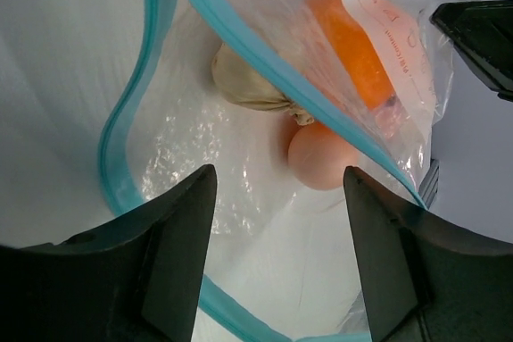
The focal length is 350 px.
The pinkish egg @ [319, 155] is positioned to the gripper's right.
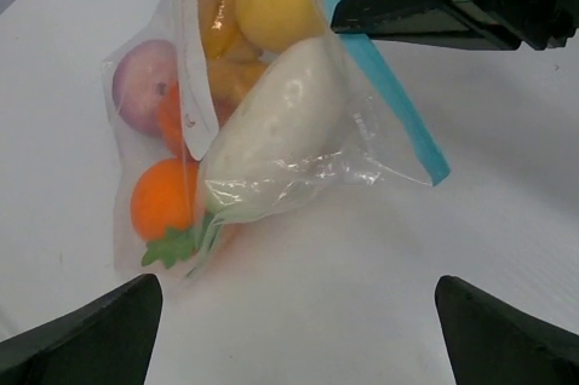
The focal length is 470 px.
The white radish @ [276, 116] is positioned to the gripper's left.
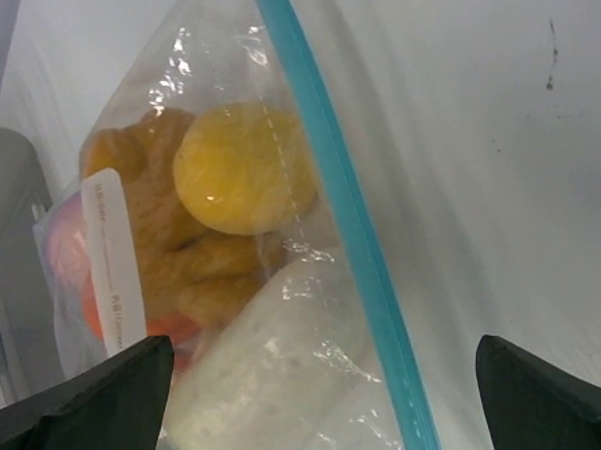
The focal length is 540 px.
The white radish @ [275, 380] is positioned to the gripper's left.
